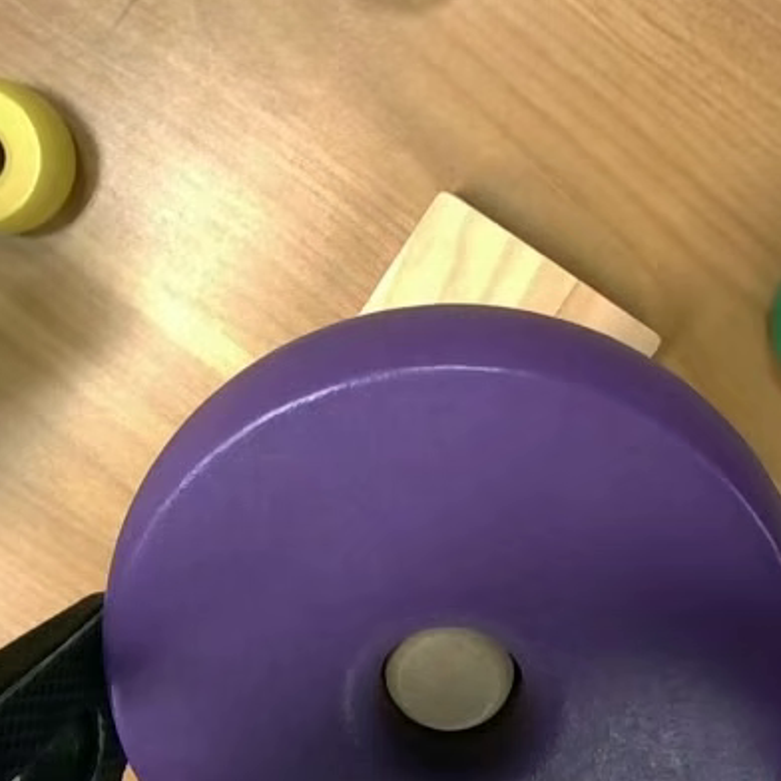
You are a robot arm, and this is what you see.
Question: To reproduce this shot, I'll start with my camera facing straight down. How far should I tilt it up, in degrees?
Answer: 14

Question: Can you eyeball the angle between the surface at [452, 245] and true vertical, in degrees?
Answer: 86

